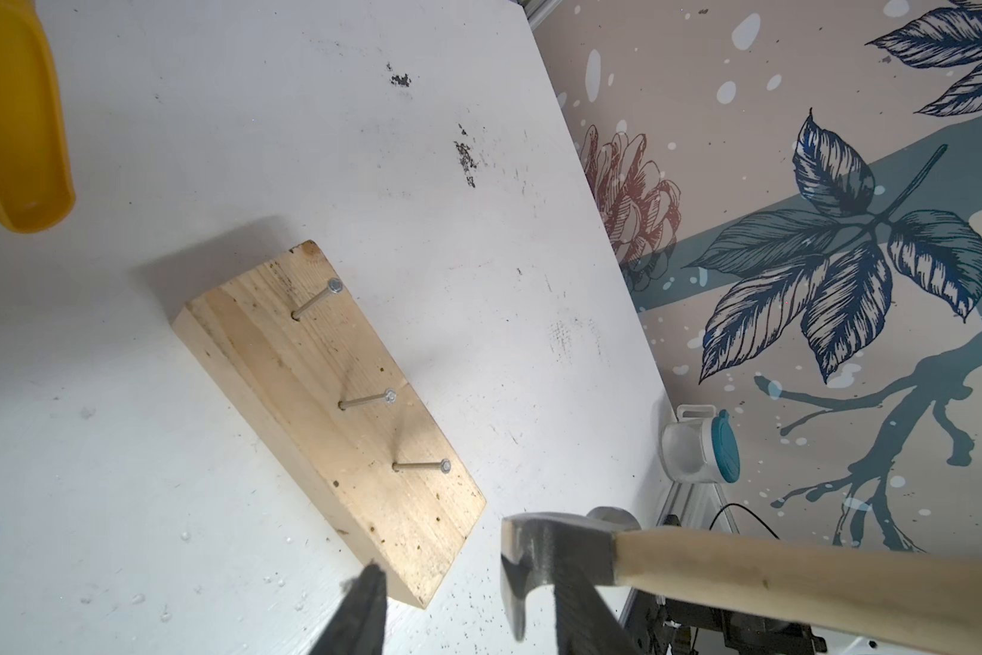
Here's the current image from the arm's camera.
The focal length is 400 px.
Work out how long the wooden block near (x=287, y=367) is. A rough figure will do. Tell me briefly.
The actual length of the wooden block near (x=287, y=367) is close to 0.20m.

